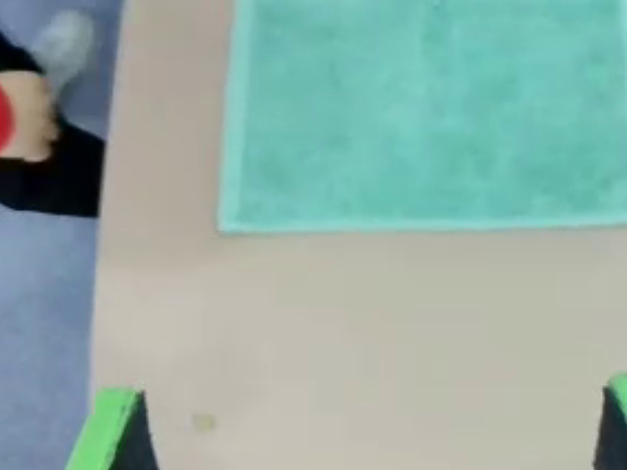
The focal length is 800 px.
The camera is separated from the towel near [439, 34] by six hundred twenty-one millimetres.
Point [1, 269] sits one thousand seven hundred one millimetres from the camera.
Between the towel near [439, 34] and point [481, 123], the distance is eighty-one millimetres.
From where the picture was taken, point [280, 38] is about six hundred fifty millimetres away.
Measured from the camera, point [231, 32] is six hundred sixty-three millimetres away.
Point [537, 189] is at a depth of five hundred eighty-seven millimetres.
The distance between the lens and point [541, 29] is six hundred three millimetres.
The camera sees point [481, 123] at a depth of six hundred three millimetres.
